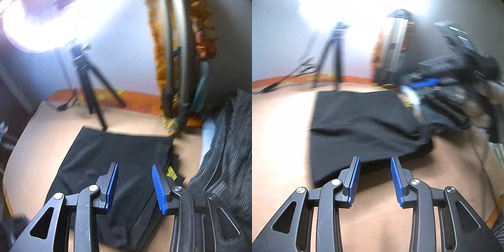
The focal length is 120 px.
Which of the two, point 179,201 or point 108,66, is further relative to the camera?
point 108,66

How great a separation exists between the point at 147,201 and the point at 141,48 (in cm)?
33.2

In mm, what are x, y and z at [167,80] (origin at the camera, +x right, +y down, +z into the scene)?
(80, -90, 213)

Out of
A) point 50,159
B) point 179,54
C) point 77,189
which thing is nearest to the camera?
point 179,54

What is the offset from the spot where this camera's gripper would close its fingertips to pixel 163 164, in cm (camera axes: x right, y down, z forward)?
(5.7, 2.2, 7.0)

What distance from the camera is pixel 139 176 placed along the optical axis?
199 mm

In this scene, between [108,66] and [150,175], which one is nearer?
[150,175]

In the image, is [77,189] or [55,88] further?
[55,88]

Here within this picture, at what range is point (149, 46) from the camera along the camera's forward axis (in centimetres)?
24.1

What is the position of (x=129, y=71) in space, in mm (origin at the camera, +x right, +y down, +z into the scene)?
(7, -158, 327)

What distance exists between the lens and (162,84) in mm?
247

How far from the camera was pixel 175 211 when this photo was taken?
5.6cm

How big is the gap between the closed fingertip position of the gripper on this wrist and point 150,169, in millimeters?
88

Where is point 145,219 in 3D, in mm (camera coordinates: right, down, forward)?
(31, 154, 153)

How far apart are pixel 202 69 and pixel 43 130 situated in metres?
0.53

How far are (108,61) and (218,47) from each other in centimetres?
29.7

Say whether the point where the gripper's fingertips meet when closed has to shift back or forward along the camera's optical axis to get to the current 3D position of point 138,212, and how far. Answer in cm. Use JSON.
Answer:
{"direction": "forward", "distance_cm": 3.5}

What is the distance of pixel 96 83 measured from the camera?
427 mm

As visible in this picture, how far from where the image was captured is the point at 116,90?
396mm

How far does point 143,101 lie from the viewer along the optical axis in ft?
1.08

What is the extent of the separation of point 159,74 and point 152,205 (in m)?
0.26

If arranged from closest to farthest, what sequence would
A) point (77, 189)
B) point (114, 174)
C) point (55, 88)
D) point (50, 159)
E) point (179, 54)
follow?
point (114, 174) < point (179, 54) < point (77, 189) < point (50, 159) < point (55, 88)

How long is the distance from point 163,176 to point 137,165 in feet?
0.42

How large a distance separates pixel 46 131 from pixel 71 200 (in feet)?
1.33

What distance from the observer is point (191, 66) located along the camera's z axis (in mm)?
157

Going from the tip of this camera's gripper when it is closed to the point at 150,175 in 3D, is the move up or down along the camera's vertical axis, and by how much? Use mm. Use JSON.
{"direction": "down", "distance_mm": 42}

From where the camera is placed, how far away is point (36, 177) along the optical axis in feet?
0.88
